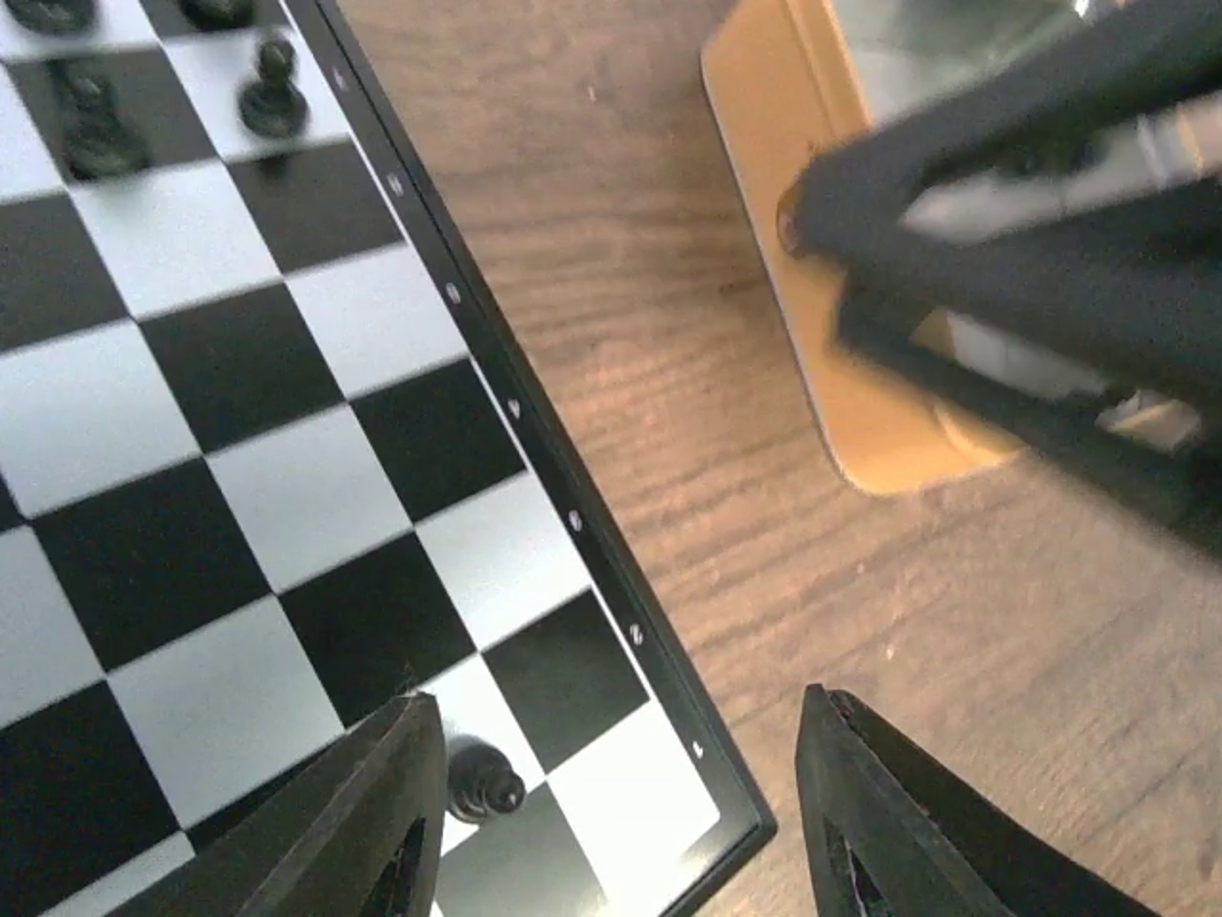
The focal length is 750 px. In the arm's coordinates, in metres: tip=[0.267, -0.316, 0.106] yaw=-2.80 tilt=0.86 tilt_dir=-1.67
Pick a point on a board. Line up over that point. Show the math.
Board: at (298, 497)
Where the gripper would land: (467, 729)
Offset right in the picture ≈ -0.039 m
Offset up in the picture ≈ 0.048 m
Picture right, in the arm's axes = (cos(yaw), sin(yaw)) = (cos(-2.80), sin(-2.80)) = (-0.942, -0.335)
Picture up, in the arm's axes = (-sin(yaw), cos(yaw)) = (0.335, -0.942)
Move = offset right × picture right + offset up × picture up = -0.039 × (-0.942, -0.335) + 0.048 × (0.335, -0.942) = (0.053, -0.032) m
New position = tip + move = (0.267, -0.316) + (0.053, -0.032) = (0.320, -0.348) m
Distance to move = √(0.053² + (-0.032)²) = 0.062 m
Lined up to begin with (within 0.02 m)? 0.062 ≥ 0.02, so no
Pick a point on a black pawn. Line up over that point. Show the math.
Black pawn: at (273, 109)
Where the gripper would land: (467, 729)
Offset right in the picture ≈ -0.056 m
Offset up in the picture ≈ 0.139 m
Picture right, in the arm's axes = (cos(yaw), sin(yaw)) = (cos(-2.80), sin(-2.80)) = (-0.942, -0.335)
Picture up, in the arm's axes = (-sin(yaw), cos(yaw)) = (0.335, -0.942)
Move = offset right × picture right + offset up × picture up = -0.056 × (-0.942, -0.335) + 0.139 × (0.335, -0.942) = (0.099, -0.112) m
New position = tip + move = (0.267, -0.316) + (0.099, -0.112) = (0.366, -0.428) m
Distance to move = √(0.099² + (-0.112)²) = 0.149 m
Lined up to begin with (within 0.02 m)? 0.149 ≥ 0.02, so no
